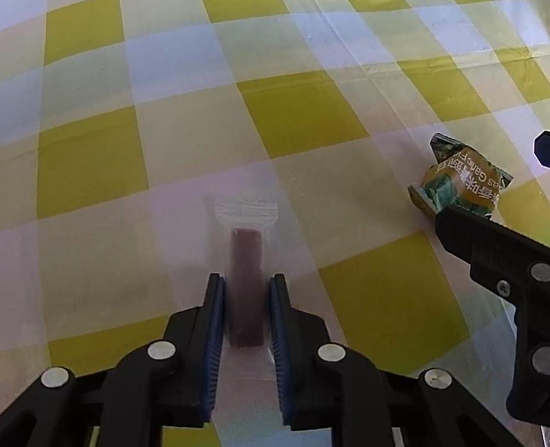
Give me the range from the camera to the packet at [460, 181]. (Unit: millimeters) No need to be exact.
143
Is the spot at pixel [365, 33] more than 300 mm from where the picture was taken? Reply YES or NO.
NO
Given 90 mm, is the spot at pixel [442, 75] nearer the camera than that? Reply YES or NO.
NO
